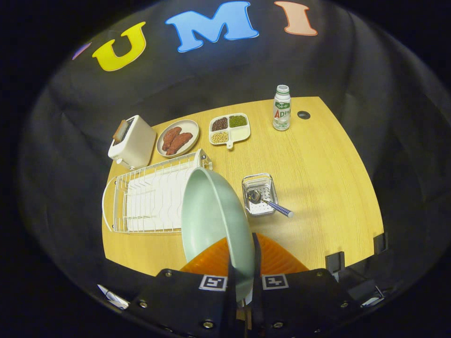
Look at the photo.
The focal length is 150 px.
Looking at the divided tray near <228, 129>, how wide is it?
Close to 15 cm.
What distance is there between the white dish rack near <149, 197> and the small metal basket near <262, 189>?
Close to 39 cm.
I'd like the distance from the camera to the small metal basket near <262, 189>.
Looks like 40 cm.
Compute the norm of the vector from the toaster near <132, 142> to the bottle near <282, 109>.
About 53 cm.
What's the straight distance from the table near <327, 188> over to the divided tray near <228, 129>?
About 40 cm, straight-line.
